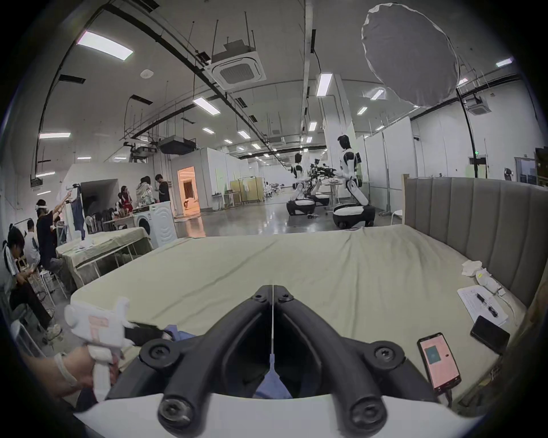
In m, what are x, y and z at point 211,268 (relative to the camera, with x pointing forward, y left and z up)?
(0.735, 0.305, -0.242)

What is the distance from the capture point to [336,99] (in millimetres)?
4779

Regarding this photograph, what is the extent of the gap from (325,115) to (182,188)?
7322mm

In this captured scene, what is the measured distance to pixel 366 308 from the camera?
0.367 meters

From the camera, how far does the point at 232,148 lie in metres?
7.972

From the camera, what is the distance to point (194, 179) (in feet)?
22.881

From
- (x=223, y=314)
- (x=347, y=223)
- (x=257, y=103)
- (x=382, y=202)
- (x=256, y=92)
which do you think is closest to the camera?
(x=223, y=314)

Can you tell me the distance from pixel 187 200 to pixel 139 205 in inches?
216.10

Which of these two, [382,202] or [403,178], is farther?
[382,202]

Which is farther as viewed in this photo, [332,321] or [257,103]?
[257,103]

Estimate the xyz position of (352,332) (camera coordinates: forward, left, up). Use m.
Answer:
(0.302, -0.192, -0.275)

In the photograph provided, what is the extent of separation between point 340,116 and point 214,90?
4436 millimetres

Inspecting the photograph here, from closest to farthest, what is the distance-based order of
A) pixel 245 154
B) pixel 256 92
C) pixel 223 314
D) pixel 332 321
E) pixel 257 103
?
pixel 332 321 → pixel 223 314 → pixel 256 92 → pixel 257 103 → pixel 245 154

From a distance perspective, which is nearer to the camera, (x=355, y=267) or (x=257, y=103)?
(x=355, y=267)

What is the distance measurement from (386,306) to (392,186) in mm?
3178

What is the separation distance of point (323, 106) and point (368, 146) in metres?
3.014

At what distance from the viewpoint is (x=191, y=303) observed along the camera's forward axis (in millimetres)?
470

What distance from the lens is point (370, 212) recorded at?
2.279 m

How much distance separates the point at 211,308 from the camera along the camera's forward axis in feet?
1.465

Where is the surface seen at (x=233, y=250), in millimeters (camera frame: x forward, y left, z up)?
(963, 252, -189)

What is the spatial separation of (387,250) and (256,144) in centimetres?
836.9

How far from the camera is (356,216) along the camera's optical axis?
231.7cm

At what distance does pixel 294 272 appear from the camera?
0.635 m
